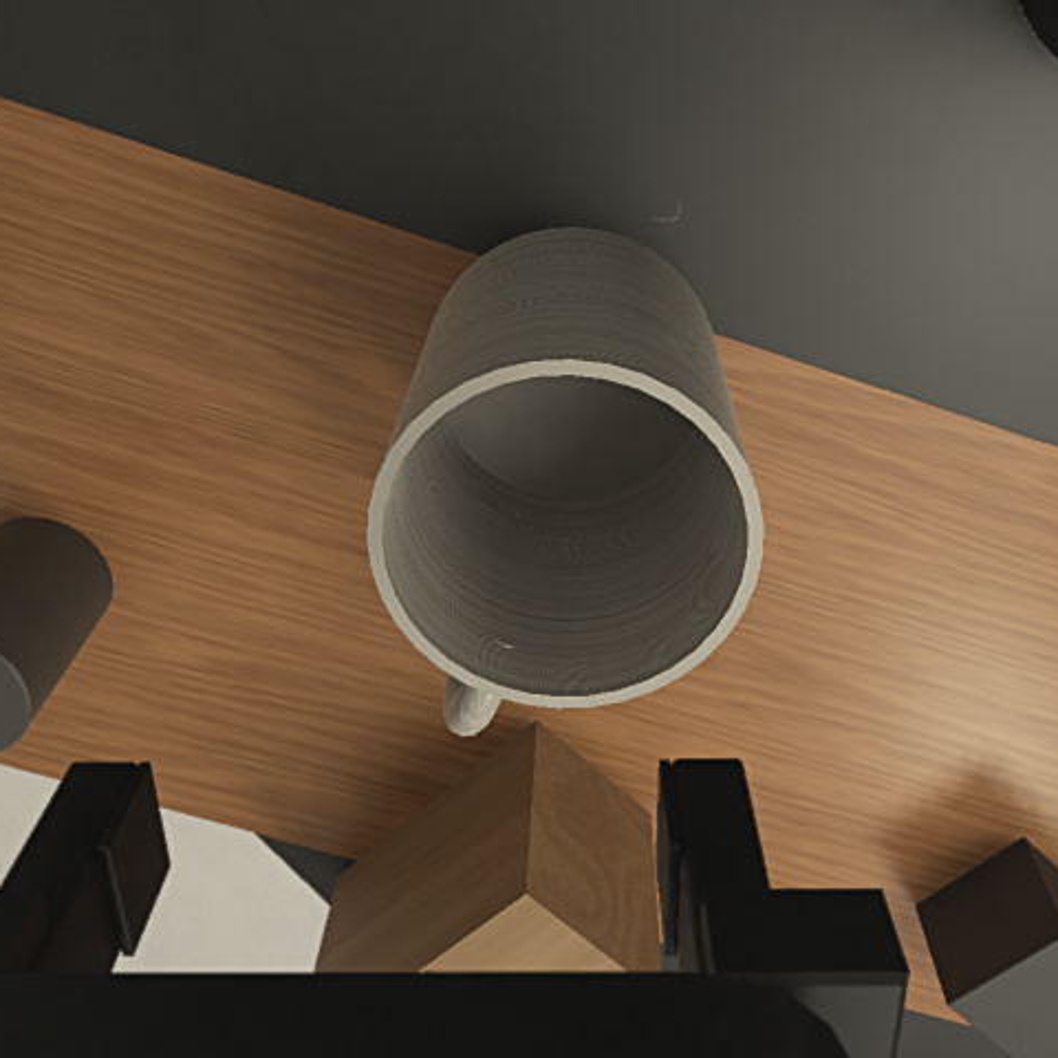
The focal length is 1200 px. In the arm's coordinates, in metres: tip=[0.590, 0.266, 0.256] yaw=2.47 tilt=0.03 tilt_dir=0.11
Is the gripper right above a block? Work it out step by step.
Block: at (505, 876)
Where the gripper would land: (493, 376)
Offset right in the image: about 0.002 m
Offset up in the image: about -0.123 m
Image right, in the arm's axes = (cos(yaw), sin(yaw)) = (cos(2.47), sin(2.47)) = (-0.783, 0.622)
Image up, in the arm's axes = (-sin(yaw), cos(yaw)) = (-0.622, -0.783)
Move = offset right * image right + offset up * image up = 0.002 * (-0.783, 0.622) + (-0.123) * (-0.622, -0.783) = (0.075, 0.098) m
Goal = tip + move = (0.590, 0.266) + (0.075, 0.098) = (0.665, 0.364) m
Distance to move = sqrt(0.075^2 + 0.098^2) = 0.123 m
Lined up (within 0.02 m)? 0.123 >= 0.02, so no
